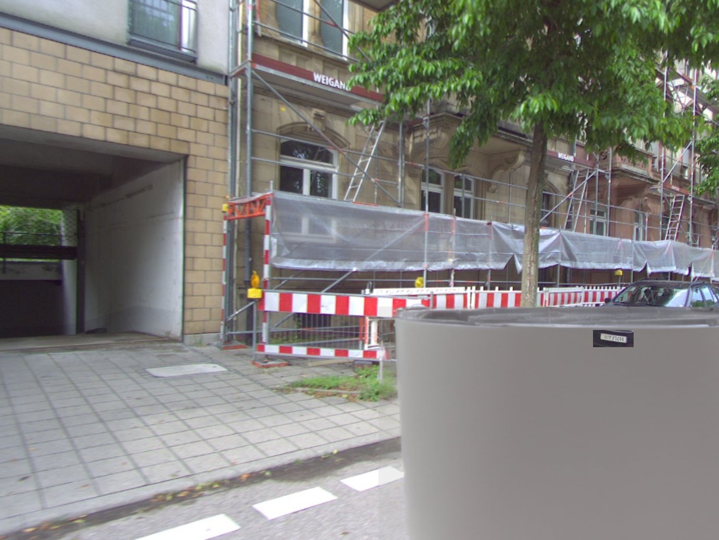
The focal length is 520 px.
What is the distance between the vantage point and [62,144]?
8.13 m

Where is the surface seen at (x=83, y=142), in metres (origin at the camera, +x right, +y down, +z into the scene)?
(-4.09, -1.81, 8.02)

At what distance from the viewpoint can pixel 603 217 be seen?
1703 cm

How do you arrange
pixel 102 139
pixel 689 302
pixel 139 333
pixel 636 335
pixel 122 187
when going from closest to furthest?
pixel 102 139 → pixel 636 335 → pixel 689 302 → pixel 139 333 → pixel 122 187

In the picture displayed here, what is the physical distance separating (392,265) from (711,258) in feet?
48.7

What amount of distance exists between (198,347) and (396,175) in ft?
17.7

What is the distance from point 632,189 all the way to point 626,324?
9568 mm

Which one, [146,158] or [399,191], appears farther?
[399,191]

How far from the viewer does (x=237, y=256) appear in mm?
9078

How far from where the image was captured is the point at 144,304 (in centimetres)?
1055

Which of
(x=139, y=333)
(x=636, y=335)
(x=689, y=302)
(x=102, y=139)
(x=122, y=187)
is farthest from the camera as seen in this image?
(x=122, y=187)

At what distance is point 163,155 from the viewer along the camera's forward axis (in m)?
8.81

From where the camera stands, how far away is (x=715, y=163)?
745 inches

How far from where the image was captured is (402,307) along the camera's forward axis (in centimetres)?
712

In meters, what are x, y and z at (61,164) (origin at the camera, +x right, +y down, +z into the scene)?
(-6.54, -2.22, 11.88)

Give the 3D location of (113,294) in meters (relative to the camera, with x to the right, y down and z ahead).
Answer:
(-5.81, 0.56, 12.69)

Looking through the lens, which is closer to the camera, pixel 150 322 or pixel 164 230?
pixel 164 230

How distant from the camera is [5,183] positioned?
47.3 feet

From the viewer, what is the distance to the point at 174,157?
8.84 meters

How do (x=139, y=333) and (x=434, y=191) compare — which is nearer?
(x=139, y=333)

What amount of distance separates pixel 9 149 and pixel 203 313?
6.20 meters

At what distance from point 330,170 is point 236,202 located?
2.70 meters

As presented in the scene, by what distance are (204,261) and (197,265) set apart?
0.42ft
